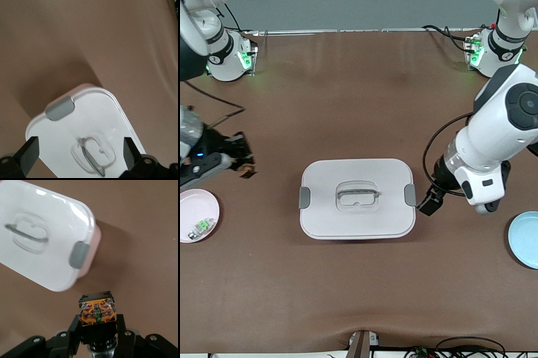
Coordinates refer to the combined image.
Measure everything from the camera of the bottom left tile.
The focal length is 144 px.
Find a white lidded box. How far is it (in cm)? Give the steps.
Position in the image: (40, 242)
Endpoints: (23, 275), (55, 192)
Size in the image = sqrt((55 - 23)**2 + (275 - 192)**2) = 89 px
Physical size ~ 23.7 cm
Depth = focal length * physical size / size in the image = 144 * 23.7 / 89 = 38.3 cm
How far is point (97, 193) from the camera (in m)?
0.488
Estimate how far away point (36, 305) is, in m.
0.581
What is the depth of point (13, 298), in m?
0.612
